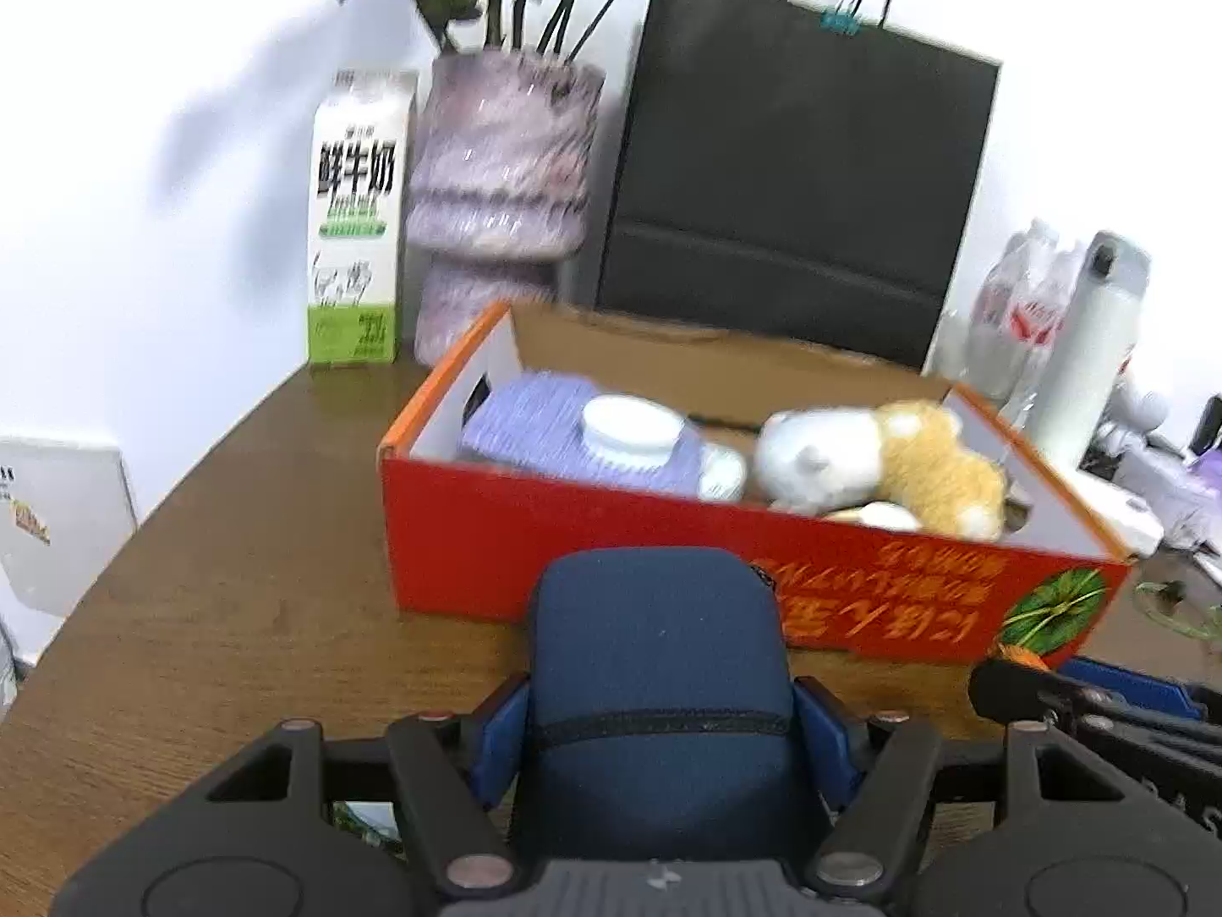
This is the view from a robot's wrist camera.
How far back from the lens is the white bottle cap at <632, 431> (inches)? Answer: 10.0 inches.
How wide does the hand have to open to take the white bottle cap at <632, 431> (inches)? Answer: 1.5 inches.
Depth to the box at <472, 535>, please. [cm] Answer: 21.4 centimetres.
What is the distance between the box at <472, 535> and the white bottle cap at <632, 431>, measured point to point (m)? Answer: 0.078 metres.
